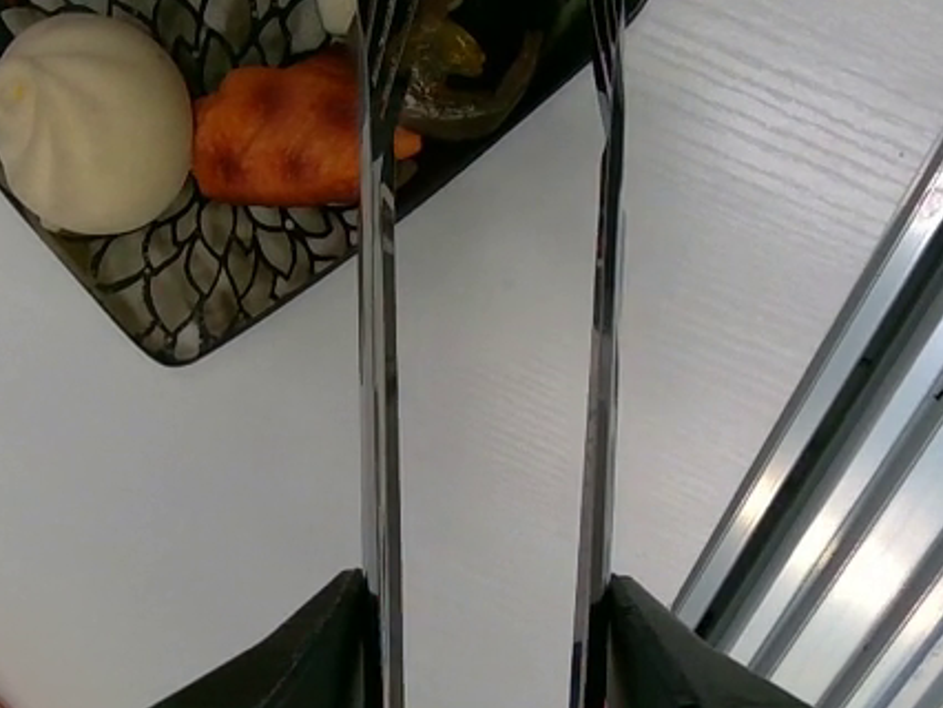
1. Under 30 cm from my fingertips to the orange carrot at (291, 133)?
yes
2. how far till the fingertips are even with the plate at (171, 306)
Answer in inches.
5.3 in
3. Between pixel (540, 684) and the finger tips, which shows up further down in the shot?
pixel (540, 684)
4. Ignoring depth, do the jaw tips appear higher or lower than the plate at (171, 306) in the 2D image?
lower
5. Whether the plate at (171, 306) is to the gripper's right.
no
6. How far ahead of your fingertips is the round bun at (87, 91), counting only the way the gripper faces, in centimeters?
13.4 cm
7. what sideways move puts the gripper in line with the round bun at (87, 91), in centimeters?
left 10.5 cm
